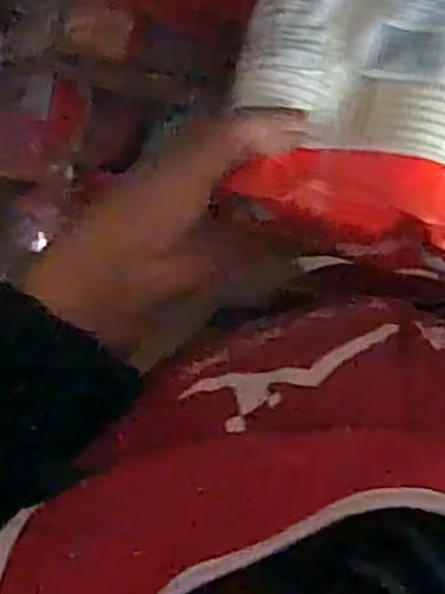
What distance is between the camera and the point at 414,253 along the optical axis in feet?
1.17

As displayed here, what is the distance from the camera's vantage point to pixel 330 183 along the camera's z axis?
0.36 metres

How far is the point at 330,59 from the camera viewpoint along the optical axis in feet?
1.23

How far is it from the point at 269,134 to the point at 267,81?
0.110 ft

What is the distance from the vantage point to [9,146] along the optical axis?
3.273ft

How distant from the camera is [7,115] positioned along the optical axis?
3.246 ft

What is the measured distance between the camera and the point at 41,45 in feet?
3.24

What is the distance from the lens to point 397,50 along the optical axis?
0.37m

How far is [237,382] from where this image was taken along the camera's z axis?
32.9 cm

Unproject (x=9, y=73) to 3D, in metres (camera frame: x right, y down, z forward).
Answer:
(-0.238, -0.255, 0.980)

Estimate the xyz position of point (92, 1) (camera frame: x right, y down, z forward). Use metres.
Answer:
(-0.147, -0.347, 0.992)

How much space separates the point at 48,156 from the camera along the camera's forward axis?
1022mm

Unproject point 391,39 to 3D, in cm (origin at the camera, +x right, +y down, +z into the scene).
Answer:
(7.9, -11.9, 36.8)
